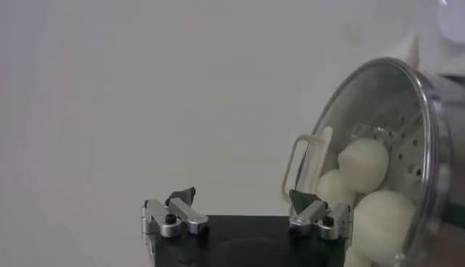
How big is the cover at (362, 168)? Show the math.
Actual span ≈ 7.6 cm
Edge pixels: (362, 138), (362, 193)
Span in the image = 193 − 138 = 55 px
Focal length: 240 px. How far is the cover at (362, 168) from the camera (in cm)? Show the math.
Depth = focal length × actual span / span in the image = 240 × 7.6 / 55 = 33.2 cm
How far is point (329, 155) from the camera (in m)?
0.398
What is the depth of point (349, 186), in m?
0.350
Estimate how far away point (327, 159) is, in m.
0.399
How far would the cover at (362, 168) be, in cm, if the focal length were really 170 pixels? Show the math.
Depth = focal length × actual span / span in the image = 170 × 7.6 / 55 = 23.5 cm
